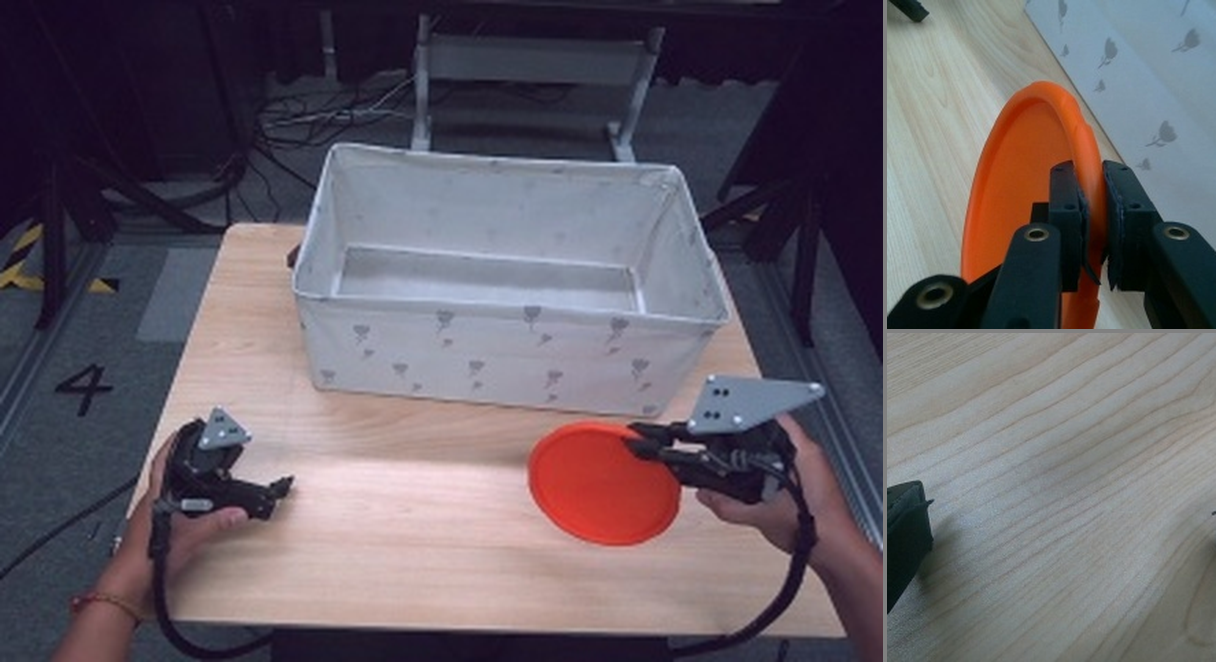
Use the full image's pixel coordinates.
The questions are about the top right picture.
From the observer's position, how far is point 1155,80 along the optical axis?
0.23 meters

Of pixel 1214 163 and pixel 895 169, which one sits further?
pixel 895 169

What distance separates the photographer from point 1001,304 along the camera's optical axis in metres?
0.05

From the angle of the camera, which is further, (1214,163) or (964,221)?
(964,221)

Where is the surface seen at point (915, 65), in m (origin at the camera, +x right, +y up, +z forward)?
(-0.159, 0.116, 0.353)

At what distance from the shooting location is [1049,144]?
0.17 m

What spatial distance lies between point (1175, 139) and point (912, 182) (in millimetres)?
235

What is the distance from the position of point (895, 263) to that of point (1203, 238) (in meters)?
0.25

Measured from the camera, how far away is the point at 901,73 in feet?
1.13

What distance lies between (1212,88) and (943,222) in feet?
0.77

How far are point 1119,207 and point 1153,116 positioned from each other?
19.1 centimetres

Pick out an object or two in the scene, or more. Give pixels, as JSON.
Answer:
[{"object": "orange plate", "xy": [1015, 185]}]

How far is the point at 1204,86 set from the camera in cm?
19.4

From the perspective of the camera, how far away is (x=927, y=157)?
0.972 ft

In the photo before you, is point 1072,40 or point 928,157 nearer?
point 928,157

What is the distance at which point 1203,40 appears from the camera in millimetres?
183

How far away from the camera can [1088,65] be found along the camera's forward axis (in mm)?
313

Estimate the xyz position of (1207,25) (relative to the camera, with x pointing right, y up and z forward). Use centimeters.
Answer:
(9.5, 8.5, 17.7)
